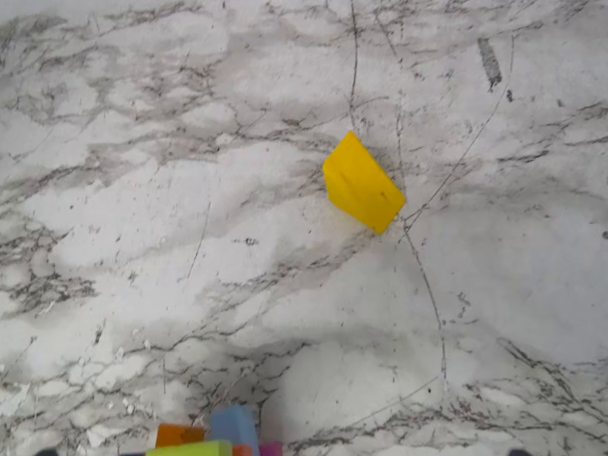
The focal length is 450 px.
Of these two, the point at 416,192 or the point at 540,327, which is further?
the point at 416,192

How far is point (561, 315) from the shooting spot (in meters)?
0.25

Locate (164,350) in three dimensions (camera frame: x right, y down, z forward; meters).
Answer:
(-0.088, 0.071, 0.278)

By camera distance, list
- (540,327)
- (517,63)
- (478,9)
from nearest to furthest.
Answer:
1. (540,327)
2. (517,63)
3. (478,9)

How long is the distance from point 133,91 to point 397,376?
0.974 ft

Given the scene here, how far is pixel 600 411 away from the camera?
229 mm

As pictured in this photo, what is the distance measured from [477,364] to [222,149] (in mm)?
216

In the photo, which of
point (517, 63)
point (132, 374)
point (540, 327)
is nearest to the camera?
point (540, 327)

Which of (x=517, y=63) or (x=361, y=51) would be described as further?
(x=361, y=51)

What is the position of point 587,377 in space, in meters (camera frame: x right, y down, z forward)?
(0.144, 0.071, 0.236)

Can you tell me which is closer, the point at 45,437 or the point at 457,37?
the point at 45,437

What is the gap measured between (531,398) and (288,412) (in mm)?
127

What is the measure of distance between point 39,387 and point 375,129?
0.28m

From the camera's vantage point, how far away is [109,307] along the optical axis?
296 millimetres

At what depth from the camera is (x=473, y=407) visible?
238mm

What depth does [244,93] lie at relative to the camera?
1.147 feet

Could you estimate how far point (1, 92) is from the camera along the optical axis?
401 mm

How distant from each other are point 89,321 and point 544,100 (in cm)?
33.2

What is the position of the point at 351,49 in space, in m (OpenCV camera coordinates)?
(0.036, -0.130, 0.349)

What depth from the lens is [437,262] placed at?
27.2 cm

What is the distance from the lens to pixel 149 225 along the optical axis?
317mm

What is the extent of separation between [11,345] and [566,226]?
360mm

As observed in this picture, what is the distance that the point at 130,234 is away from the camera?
1.036ft
